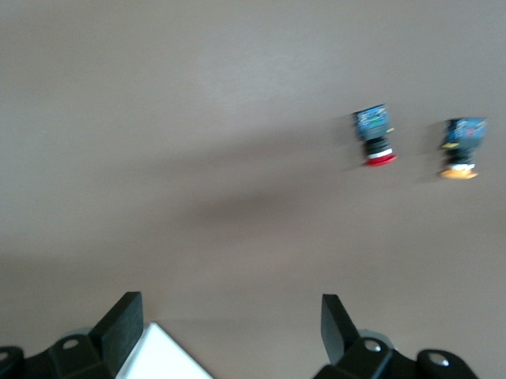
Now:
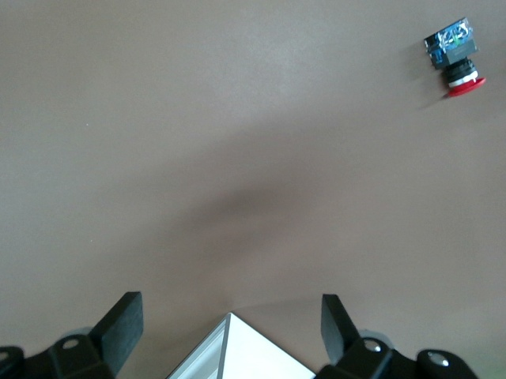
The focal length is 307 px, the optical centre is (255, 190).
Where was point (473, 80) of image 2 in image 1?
[388, 155]
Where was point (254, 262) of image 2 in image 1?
[184, 282]
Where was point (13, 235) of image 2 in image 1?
out of view
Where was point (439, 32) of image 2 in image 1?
[364, 111]
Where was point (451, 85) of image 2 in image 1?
[369, 157]
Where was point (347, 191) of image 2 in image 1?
[273, 231]
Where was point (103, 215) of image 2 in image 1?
[49, 219]
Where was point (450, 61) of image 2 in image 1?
[369, 137]
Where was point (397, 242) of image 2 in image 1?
[313, 282]
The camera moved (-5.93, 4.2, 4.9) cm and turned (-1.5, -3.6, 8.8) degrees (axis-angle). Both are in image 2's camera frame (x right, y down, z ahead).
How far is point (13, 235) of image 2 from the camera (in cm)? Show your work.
In image 1: out of view, so can't triangulate
Estimated depth ≈ 43.6 cm
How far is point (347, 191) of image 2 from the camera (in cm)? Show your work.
In image 1: (273, 231)
Lens distortion: small
Without the rotation = (273, 231) rotated by (1.5, 3.6, -8.8) degrees = (298, 218)
Parallax in x = 298 - 347 = -49 px
Pixels from centre = 298 - 255 = 43 px
Depth = (focal length * move right - pixels from centre * move ahead) / parallax = (307 * (-5.93) - 43 * 4.9) / (-49) = (-1820.51 - 210.7) / (-49) = -2031.21 / (-49) = 41.5 cm
